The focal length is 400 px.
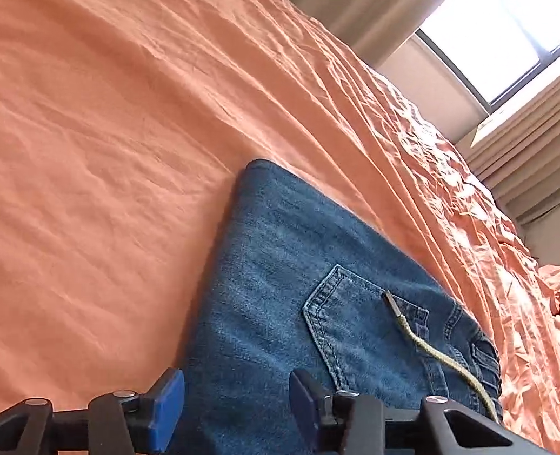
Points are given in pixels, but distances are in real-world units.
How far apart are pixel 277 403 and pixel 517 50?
2056 millimetres

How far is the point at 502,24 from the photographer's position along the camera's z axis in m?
1.51

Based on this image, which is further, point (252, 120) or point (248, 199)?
point (252, 120)

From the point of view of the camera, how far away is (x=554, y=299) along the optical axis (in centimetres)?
97.8

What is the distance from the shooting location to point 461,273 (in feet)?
1.80

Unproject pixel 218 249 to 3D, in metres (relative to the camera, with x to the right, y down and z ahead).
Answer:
(-0.040, 0.014, 0.262)

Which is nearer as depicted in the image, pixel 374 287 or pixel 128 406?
pixel 128 406

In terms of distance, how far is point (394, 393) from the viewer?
0.851 ft

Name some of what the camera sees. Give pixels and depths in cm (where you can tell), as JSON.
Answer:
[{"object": "orange bedsheet", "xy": [48, 136], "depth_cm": 21.7}, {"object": "bright window", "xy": [534, 1]}, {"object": "tan drawstring", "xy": [445, 359], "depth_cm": 31.8}]

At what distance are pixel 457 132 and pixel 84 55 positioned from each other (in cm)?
188.7

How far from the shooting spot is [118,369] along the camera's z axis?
0.17 m

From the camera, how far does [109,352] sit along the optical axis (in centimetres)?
17.3

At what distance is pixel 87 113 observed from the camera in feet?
0.82

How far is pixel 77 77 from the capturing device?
0.26 m

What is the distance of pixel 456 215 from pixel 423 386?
512mm

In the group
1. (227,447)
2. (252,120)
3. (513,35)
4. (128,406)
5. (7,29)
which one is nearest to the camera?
(128,406)

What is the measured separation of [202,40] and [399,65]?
1485 millimetres

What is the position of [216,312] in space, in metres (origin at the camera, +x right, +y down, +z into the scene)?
(-0.034, 0.045, 0.211)
